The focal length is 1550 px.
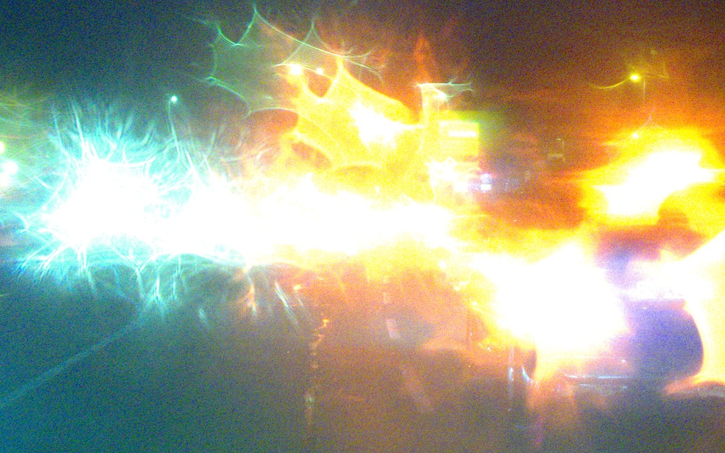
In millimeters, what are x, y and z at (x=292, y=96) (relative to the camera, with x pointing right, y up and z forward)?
(-2890, 5361, 64059)

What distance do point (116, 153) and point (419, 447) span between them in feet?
145

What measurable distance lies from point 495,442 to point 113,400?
3.49 metres

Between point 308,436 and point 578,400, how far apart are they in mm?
1792

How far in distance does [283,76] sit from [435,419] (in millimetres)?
53906

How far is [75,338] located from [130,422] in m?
6.41

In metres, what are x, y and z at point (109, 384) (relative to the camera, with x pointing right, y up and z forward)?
(-2.13, -1.32, 12.99)

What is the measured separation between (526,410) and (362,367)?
3.83m

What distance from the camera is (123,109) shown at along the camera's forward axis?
2077 inches

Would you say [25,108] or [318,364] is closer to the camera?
[318,364]

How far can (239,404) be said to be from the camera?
11.3 meters

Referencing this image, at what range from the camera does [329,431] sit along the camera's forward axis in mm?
10339

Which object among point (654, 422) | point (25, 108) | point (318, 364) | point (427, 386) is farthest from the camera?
point (25, 108)

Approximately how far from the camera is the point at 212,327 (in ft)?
60.3

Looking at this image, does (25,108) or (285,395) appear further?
(25,108)

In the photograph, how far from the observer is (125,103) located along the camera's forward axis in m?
52.5

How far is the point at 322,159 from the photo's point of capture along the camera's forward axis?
211 feet

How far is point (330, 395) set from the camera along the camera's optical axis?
40.5 ft

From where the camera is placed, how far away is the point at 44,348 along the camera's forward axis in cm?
1537

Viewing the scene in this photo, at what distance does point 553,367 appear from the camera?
9295mm

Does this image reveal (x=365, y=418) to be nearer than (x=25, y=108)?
Yes

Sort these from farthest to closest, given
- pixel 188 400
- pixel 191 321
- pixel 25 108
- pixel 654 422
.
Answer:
pixel 25 108 → pixel 191 321 → pixel 188 400 → pixel 654 422

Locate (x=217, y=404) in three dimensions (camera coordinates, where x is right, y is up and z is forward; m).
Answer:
(-1.08, -1.32, 11.47)
